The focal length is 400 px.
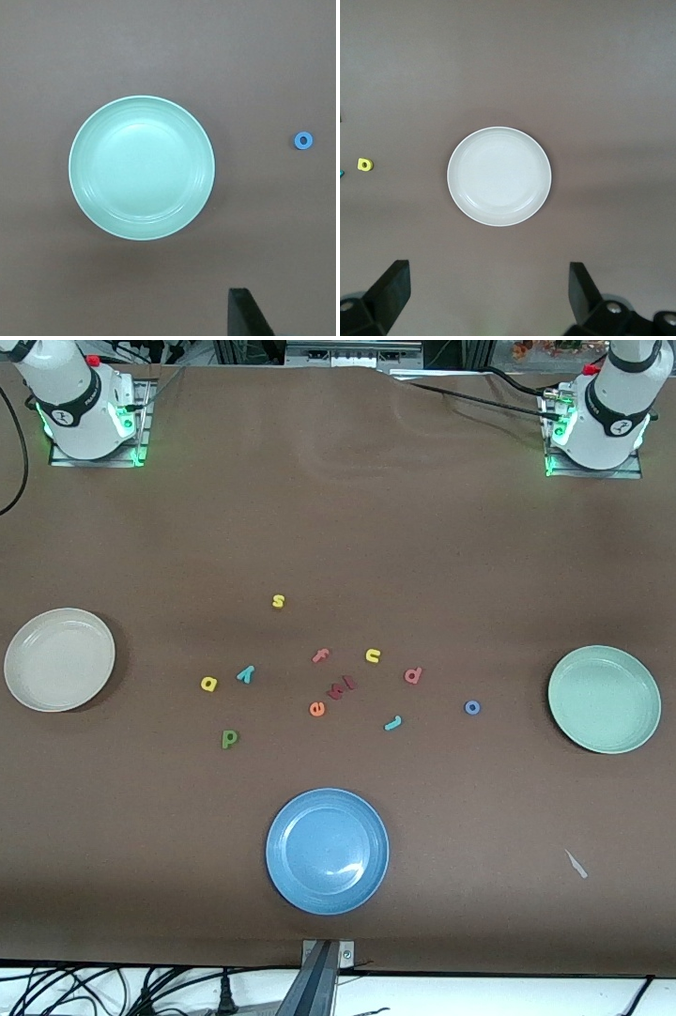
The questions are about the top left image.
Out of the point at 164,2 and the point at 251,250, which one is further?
the point at 251,250

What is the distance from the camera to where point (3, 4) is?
51.9 centimetres

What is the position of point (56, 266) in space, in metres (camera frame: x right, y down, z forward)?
(-0.161, 0.143, 0.574)

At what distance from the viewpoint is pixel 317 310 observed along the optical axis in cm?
60.8

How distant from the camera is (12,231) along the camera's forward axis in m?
0.563

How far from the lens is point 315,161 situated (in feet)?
1.898

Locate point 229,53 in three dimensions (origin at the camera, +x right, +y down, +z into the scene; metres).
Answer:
(0.085, -0.159, 0.549)

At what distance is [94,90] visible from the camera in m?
0.544

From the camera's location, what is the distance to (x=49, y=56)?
1.749 feet

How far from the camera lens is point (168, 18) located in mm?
537

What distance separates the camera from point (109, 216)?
555 millimetres

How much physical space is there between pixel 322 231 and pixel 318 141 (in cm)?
13.0

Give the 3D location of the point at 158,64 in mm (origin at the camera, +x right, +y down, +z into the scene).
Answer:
(-13, -144, 545)

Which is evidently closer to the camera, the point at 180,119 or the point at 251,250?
the point at 180,119

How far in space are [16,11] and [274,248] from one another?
19.45 inches

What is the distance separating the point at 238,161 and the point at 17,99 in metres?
0.323

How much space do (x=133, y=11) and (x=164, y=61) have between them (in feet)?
0.264

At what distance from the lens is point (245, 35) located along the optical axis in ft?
1.795

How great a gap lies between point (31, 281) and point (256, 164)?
36.5 cm

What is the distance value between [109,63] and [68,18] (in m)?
0.083
